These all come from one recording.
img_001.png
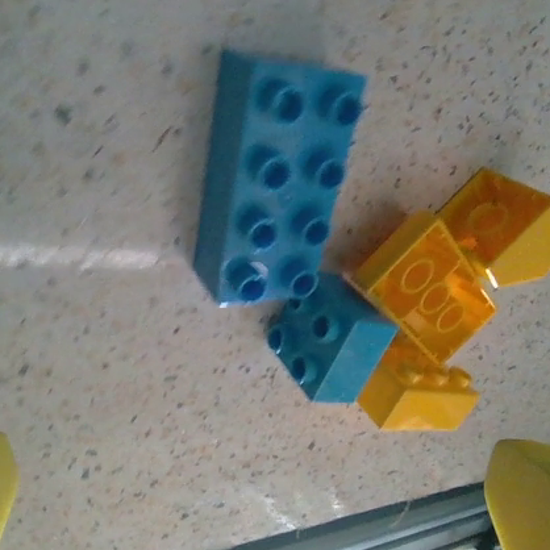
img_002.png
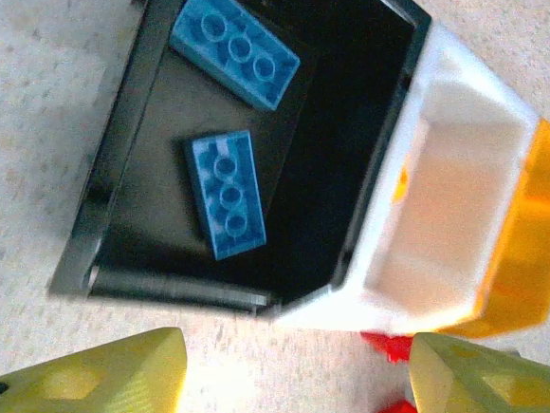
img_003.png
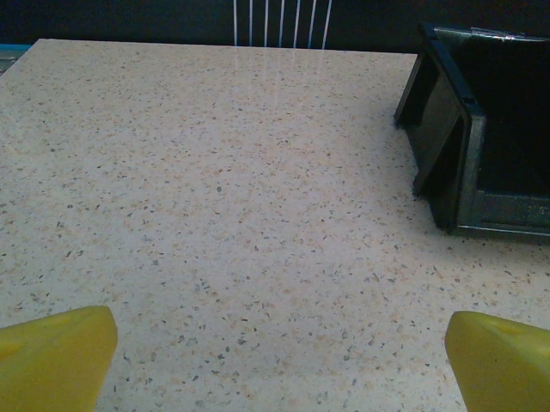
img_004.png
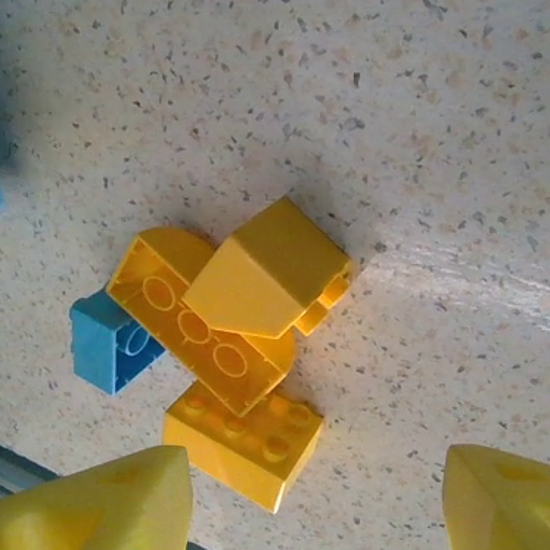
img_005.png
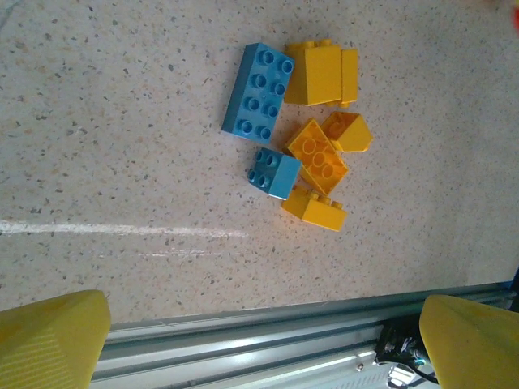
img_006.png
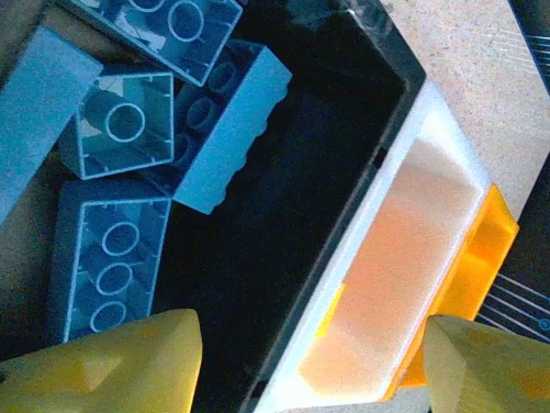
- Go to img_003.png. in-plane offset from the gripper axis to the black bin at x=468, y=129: 104 mm to the right, then 27 mm up.
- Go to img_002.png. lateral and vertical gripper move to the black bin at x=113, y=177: 61 mm to the left, then 28 mm up.
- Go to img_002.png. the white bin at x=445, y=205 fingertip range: 221 mm.
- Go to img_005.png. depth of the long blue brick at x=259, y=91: 220 mm.
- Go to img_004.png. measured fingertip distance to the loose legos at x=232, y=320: 77 mm.
